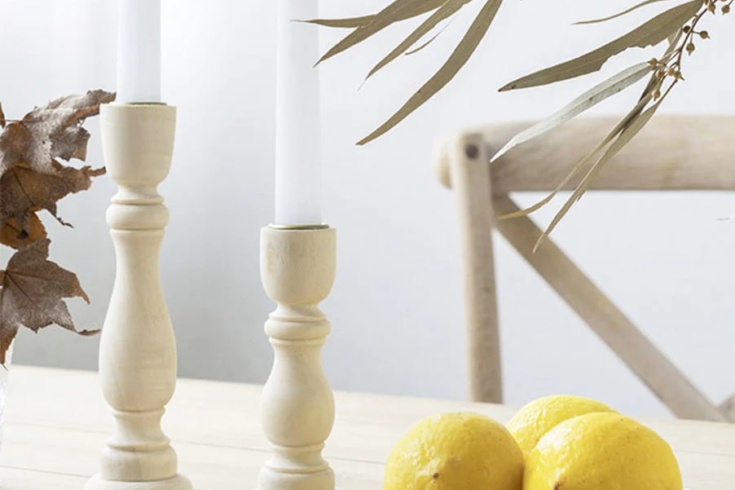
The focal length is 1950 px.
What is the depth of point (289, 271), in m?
0.91
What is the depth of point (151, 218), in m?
0.95
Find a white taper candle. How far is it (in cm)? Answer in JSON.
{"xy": [297, 59], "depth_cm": 91.3}
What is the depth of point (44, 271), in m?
0.94
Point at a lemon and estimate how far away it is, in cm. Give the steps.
Pixel: (601, 483)
Opposite edges: (523, 485), (681, 482)
Size in pixels = √((681 - 523)² + (485 - 482)²) = 158 px
True size ≈ 6.7 cm
Depth = focal length × true size / size in pixels = 1950 × 6.7 / 158 = 82.7 cm
